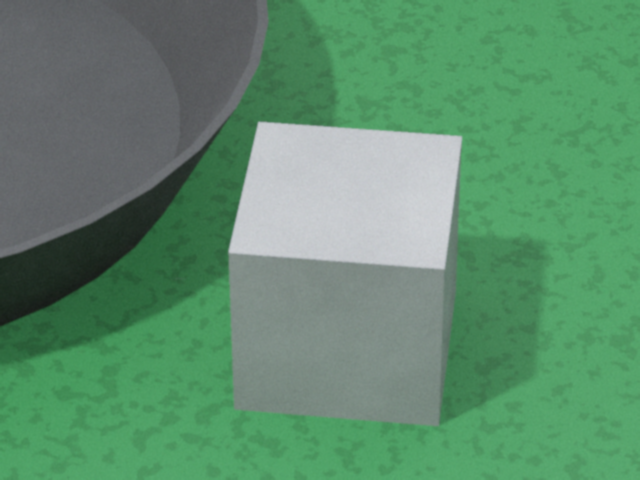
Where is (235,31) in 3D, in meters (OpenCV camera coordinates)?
(-0.025, -0.061, 0.772)

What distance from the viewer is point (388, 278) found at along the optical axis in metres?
0.662

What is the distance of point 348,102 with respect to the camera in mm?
802

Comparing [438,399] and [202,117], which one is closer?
[438,399]

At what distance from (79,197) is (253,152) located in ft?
0.279

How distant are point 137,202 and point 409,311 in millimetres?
83

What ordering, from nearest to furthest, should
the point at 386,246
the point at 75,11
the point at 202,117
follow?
1. the point at 386,246
2. the point at 202,117
3. the point at 75,11

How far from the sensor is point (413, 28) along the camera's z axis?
2.729 feet

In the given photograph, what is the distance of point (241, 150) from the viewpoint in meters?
0.784

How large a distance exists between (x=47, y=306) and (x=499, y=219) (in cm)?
13.3

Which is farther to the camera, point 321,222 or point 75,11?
point 75,11

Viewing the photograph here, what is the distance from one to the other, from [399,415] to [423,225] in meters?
0.054

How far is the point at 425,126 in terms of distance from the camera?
2.601 feet

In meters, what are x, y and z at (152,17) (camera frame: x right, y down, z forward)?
(-0.052, -0.069, 0.820)

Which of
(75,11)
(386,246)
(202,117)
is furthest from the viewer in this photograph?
(75,11)

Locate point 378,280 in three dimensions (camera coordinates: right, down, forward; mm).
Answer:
(15, 10, 663)

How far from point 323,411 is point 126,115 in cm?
14.0

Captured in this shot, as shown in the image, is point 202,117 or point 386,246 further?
point 202,117

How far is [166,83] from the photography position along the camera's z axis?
2.635 feet

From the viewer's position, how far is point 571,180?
0.772 meters

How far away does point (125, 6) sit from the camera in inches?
32.67

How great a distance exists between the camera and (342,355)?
0.681 meters

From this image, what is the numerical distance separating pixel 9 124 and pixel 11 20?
54mm
